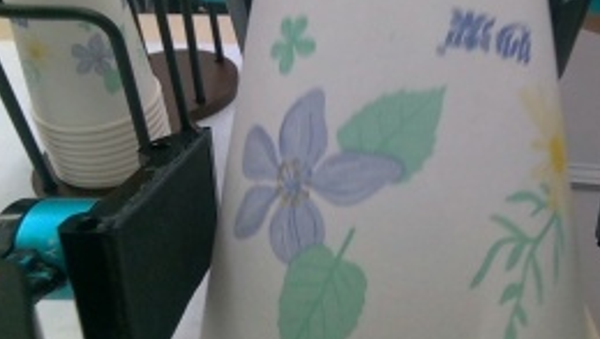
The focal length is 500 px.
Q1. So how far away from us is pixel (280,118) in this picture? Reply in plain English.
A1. 8.5 centimetres, roughly.

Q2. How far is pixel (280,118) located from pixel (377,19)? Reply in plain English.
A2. About 2.3 centimetres apart.

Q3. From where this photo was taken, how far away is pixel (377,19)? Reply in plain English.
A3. Estimated at 8.0 centimetres.

